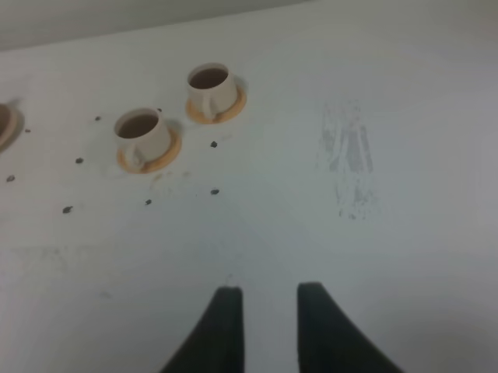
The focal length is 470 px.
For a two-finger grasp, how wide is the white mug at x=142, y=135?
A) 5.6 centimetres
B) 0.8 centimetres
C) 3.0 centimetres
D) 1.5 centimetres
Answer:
A)
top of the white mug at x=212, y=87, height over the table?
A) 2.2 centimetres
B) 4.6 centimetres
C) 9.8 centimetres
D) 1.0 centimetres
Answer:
B)
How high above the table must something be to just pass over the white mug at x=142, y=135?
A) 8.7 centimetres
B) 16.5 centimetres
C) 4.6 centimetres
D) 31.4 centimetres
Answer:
C)
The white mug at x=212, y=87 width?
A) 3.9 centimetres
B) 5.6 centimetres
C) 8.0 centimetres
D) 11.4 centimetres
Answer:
B)
